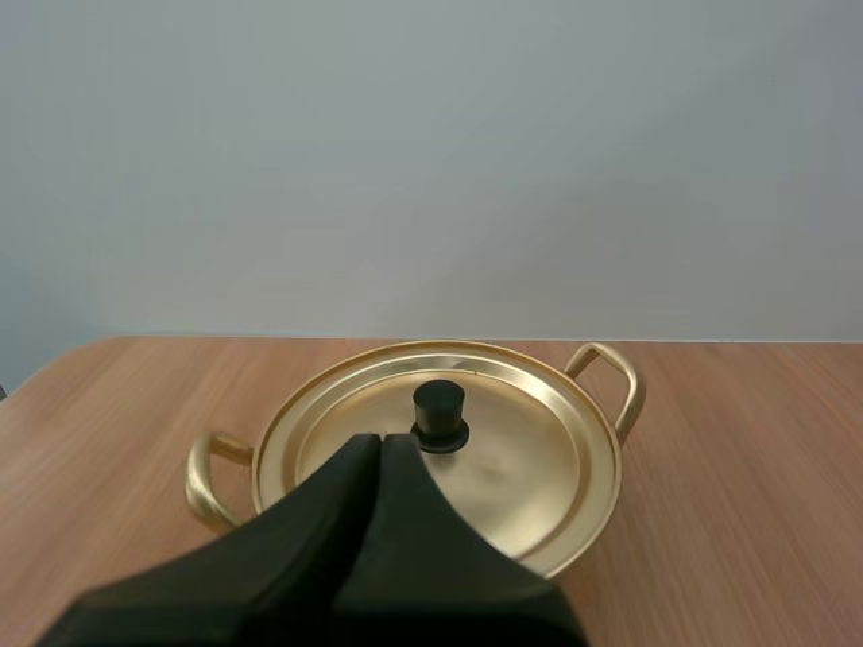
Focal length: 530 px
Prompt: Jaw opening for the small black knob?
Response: Roughly 0.019 meters

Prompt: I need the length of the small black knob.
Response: Roughly 0.030 meters

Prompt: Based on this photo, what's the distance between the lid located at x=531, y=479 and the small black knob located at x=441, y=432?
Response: Roughly 0.042 meters

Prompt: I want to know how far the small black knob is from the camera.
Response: Roughly 0.224 meters

